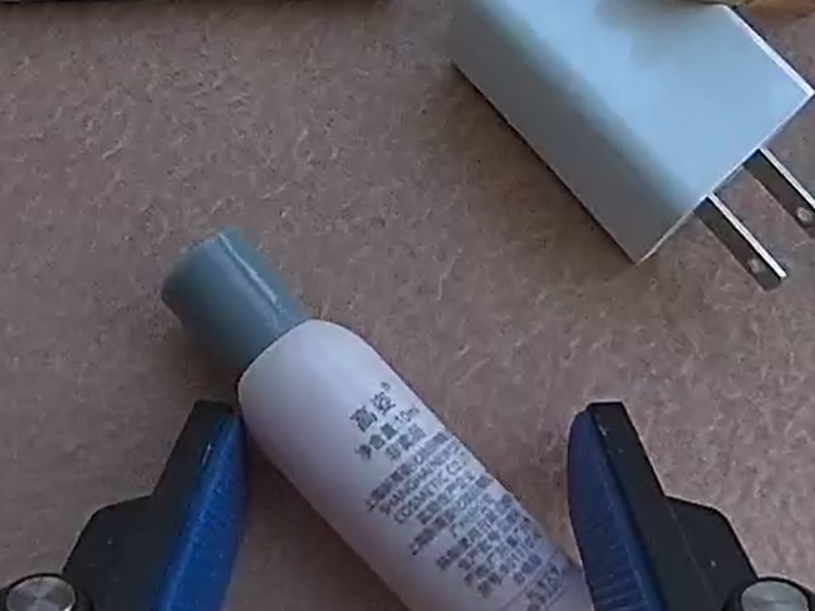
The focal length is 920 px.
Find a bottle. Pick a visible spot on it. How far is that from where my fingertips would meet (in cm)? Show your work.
Where the fingertips would meet: at (413, 441), depth: about 12.9 cm
Bottle: at (446, 535), depth: about 10.5 cm
Ahead = object depth - fingertip depth = 10.5 - 12.9 = -2.4 cm
Right of the fingertips: about 0.4 cm
Down from the fingertips: about 0.5 cm
Distance = sqrt(ahead^2 + right^2 + down^2) = sqrt((-2.4)^2 + 0.4^2 + 0.5^2) = 2.5 cm
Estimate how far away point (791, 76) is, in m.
0.129
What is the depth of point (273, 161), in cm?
14.2
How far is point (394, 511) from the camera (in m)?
0.106
